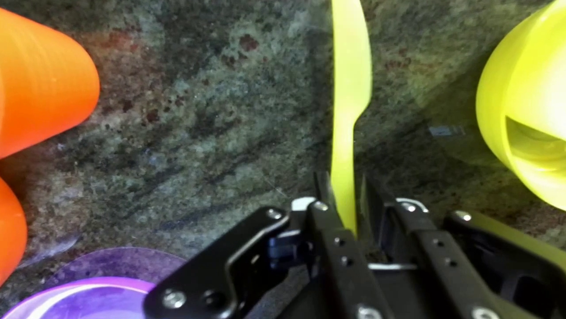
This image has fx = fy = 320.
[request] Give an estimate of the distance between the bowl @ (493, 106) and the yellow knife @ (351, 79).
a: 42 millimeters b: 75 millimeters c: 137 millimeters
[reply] b
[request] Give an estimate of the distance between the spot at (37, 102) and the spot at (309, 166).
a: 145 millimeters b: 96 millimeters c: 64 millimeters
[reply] a
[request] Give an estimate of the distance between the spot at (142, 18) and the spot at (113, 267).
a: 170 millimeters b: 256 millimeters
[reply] a
